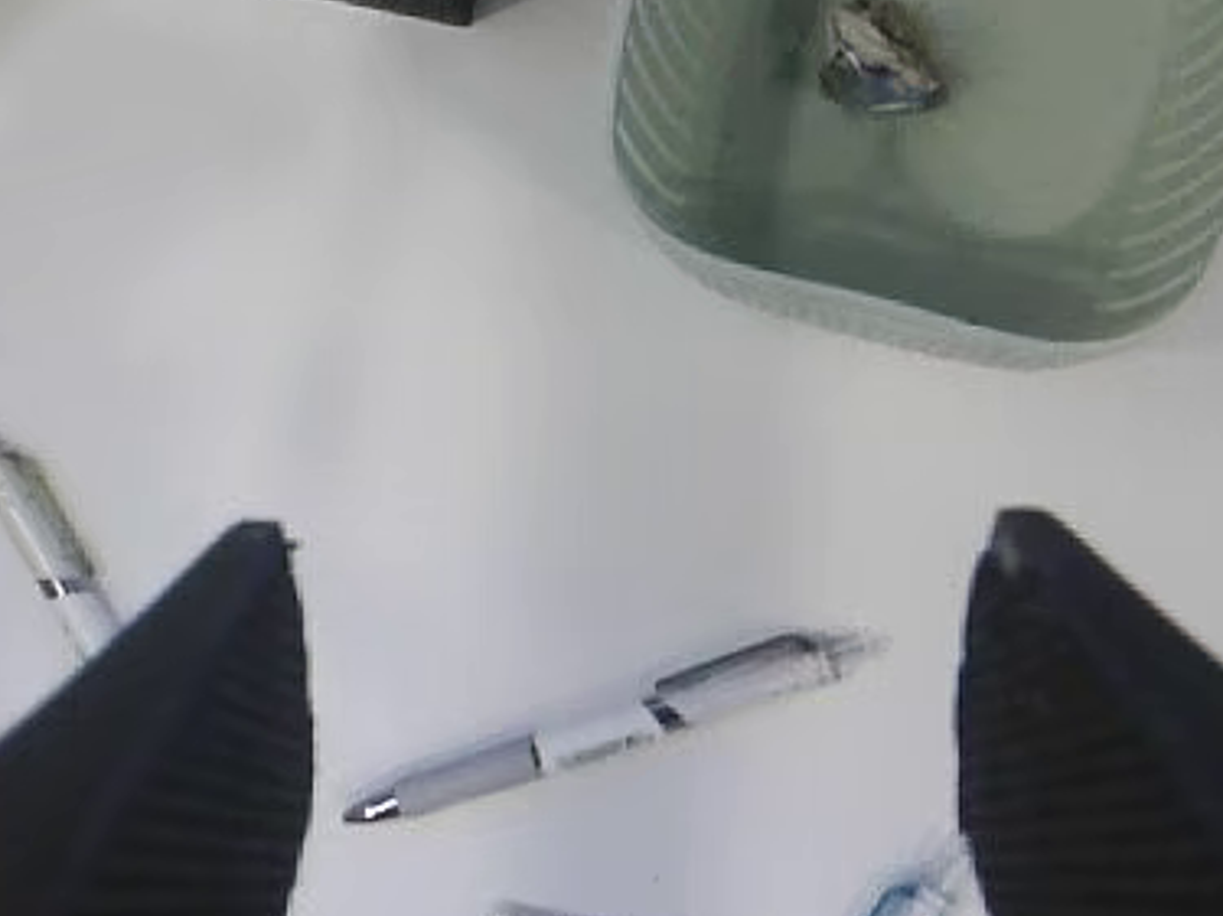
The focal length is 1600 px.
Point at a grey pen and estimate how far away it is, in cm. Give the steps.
Position in the image: (604, 728)
Opposite edges: (344, 815), (866, 636)
Size in the image = sqrt((866 - 344)**2 + (815 - 636)**2) = 552 px
Physical size ~ 14.9 cm
Distance = focal length * physical size / size in the image = 1600 * 14.9 / 552 = 43.2 cm
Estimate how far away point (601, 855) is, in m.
0.430
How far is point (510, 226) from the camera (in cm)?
48.2
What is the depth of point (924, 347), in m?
0.431
